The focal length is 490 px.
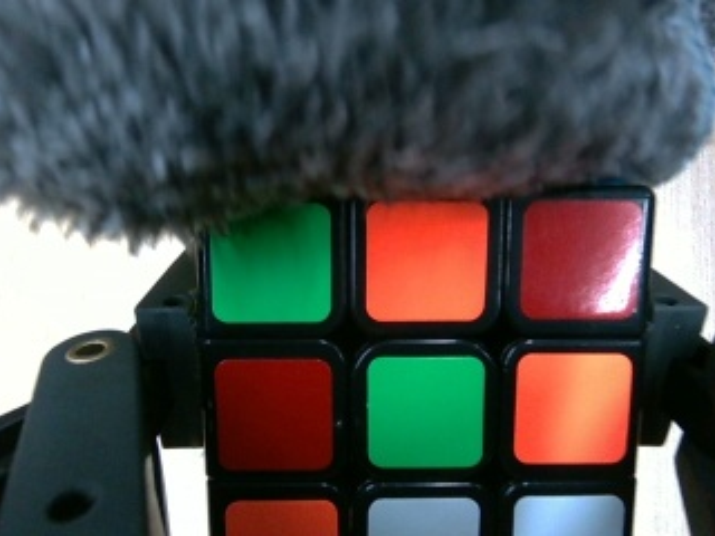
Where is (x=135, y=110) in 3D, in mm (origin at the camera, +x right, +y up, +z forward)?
(-25, 17, 54)

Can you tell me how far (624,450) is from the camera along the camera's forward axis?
7.0 centimetres

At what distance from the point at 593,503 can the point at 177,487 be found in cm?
11.3

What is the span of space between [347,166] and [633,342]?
0.048 meters

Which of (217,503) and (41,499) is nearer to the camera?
(41,499)

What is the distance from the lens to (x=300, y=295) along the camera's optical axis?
0.070 meters

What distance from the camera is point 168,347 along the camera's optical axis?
74 mm

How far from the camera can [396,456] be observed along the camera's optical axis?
7.2cm

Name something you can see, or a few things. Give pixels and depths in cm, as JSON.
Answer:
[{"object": "puzzle cube", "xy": [425, 336], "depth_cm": 7.1}]

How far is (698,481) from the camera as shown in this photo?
6.7 cm

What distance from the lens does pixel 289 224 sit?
6.9 cm

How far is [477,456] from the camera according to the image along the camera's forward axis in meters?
0.072

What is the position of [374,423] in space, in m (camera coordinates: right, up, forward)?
(0.002, -0.023, 0.072)

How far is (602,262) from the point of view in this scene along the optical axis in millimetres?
68

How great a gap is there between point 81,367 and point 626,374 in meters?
0.077

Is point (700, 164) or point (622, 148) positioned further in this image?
point (700, 164)

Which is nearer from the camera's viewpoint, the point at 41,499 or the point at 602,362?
the point at 41,499
